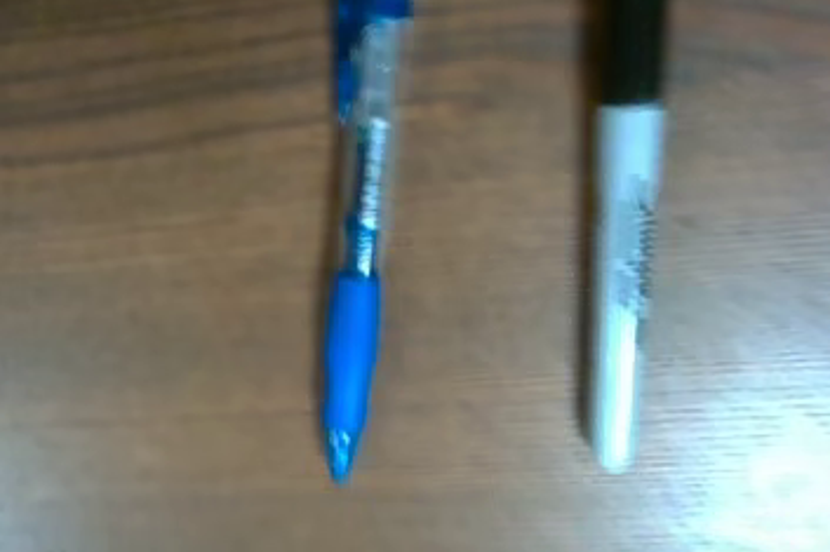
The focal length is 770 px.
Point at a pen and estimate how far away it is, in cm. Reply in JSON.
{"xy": [607, 414], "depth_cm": 18.5}
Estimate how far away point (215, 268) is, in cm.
19.3
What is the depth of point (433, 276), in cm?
18.5
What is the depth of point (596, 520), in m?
0.201
